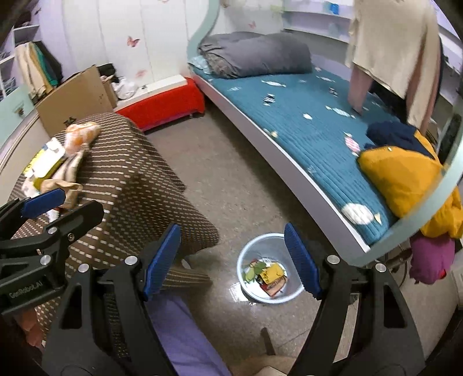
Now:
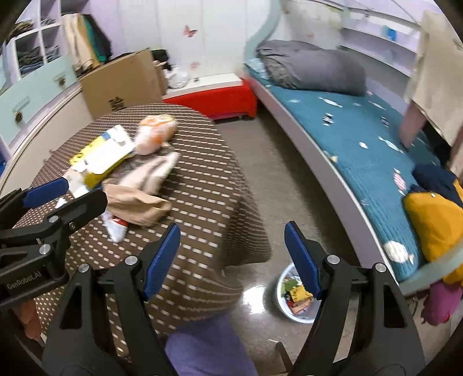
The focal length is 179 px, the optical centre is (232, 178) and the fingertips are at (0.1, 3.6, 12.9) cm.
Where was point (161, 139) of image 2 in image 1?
[82, 141]
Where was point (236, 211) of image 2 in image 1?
[135, 186]
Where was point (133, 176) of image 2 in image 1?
[59, 171]
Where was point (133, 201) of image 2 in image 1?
[56, 187]
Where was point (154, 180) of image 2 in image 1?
[70, 170]
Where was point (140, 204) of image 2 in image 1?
[60, 188]
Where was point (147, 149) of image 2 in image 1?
[72, 151]
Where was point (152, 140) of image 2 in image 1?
[74, 142]
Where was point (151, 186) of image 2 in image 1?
[69, 176]
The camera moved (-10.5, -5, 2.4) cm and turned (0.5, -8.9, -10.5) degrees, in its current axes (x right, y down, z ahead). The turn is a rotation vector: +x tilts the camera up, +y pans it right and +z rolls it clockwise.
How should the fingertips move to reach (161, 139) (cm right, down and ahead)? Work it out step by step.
In image 1: (82, 141)
Lens distortion: too large to triangulate
Depth by eye ≈ 23.7 cm
Right of the camera ≈ -10.1 cm
Down from the camera ≈ -5.5 cm
Offset = (right, down, depth) − fingertips = (-10.1, -5.5, 23.7) − (0.1, 3.6, 12.9) = (-10.2, -9.1, 10.8) cm
Would the fingertips close on that exact spot? no
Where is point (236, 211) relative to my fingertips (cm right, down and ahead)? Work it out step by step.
In image 1: (135, 186)
Lens distortion: too large to triangulate
Depth by eye ≈ 20.6 cm
Right of the camera = (x − centre x) × depth / focal length = (236 − 232) × 20.6 / 179 = 0.5 cm
Down from the camera = (y − centre y) × depth / focal length = (211 − 178) × 20.6 / 179 = 3.8 cm
Offset = (right, down, depth) − fingertips = (0.5, 3.8, 20.6) − (0.1, 3.6, 12.9) = (0.4, 0.2, 7.7) cm
Would the fingertips close on that exact spot? no
